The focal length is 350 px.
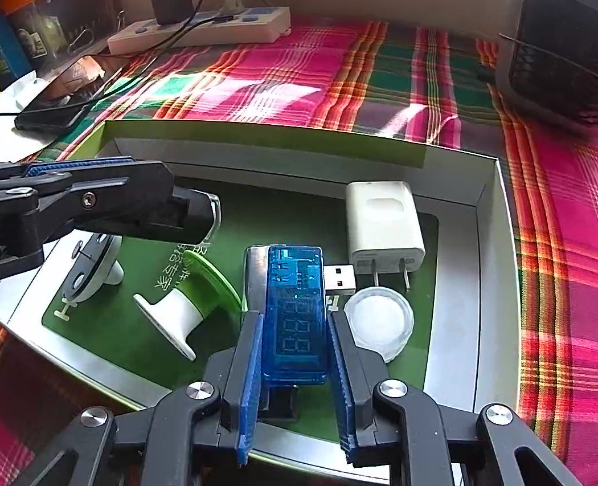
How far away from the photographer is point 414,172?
6.74 inches

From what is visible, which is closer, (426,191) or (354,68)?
(426,191)

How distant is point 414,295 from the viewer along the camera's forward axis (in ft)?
0.491

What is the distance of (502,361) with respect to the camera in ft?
0.351

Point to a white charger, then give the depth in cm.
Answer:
[383,223], 14.8 cm

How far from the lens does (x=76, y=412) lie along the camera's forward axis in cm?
12.3

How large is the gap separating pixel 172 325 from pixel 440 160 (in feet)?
0.468

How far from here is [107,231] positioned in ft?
0.407

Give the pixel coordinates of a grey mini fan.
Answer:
[567, 47]

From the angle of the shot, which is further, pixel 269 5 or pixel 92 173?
pixel 269 5

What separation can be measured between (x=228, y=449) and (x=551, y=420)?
0.440 feet

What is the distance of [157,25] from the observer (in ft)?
1.252

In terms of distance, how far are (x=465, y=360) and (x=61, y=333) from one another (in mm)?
191

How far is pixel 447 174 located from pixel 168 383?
165mm

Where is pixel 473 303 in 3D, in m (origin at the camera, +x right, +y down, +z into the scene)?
(0.079, 0.028, 0.144)

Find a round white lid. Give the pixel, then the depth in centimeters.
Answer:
(379, 318), 12.6 centimeters

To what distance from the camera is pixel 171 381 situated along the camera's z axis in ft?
0.431

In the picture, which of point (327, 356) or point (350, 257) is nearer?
point (327, 356)

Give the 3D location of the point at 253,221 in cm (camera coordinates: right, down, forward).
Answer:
(-2.4, -1.1, 18.2)

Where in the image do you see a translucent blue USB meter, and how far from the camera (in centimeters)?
[297, 309], 12.3 centimeters

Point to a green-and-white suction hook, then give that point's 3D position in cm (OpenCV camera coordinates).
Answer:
(194, 294), at (-4.0, 2.0, 12.9)

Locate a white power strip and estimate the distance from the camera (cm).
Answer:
(203, 29), 35.0 cm

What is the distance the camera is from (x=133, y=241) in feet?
0.585
